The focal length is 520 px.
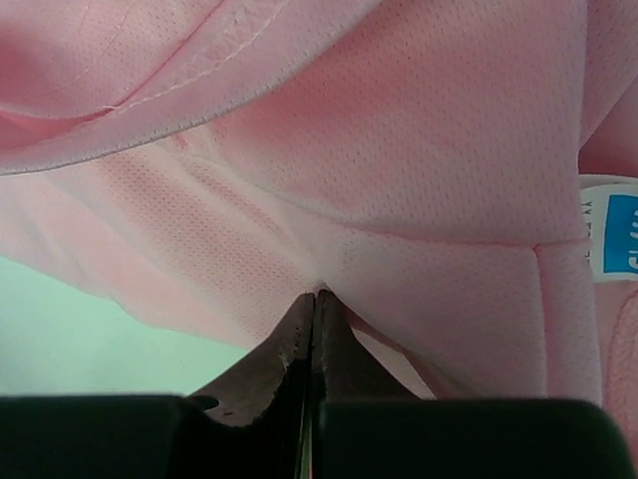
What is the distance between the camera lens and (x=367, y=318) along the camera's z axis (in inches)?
4.80

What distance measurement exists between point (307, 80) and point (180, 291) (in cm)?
10.1

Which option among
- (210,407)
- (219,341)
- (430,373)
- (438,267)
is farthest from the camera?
(219,341)

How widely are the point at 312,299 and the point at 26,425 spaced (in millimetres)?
104

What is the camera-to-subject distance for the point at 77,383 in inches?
14.66

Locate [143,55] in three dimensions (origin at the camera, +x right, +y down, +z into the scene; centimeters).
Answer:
(-3.4, -3.6, 10.1)

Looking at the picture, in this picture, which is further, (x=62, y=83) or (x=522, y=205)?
(x=62, y=83)

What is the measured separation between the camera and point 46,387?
0.437 m

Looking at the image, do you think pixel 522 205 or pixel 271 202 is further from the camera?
pixel 271 202

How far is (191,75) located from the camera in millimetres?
93

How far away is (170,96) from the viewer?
0.309 ft

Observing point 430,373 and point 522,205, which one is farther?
point 430,373

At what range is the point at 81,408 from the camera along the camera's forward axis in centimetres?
3.5

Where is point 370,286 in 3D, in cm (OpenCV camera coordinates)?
(1.1, 1.0, 11.4)

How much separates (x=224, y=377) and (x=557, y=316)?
0.201 feet

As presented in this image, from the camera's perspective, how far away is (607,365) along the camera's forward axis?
121mm

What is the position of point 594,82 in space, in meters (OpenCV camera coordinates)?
(0.045, -0.025, 0.082)

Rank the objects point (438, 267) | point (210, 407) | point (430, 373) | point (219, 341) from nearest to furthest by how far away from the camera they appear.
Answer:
point (210, 407), point (438, 267), point (430, 373), point (219, 341)

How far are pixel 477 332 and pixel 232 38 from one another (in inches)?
2.84

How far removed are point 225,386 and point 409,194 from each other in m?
0.045

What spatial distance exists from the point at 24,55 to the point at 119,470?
107 millimetres

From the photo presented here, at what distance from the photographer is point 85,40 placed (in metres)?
0.104

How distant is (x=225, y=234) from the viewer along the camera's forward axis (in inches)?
5.58
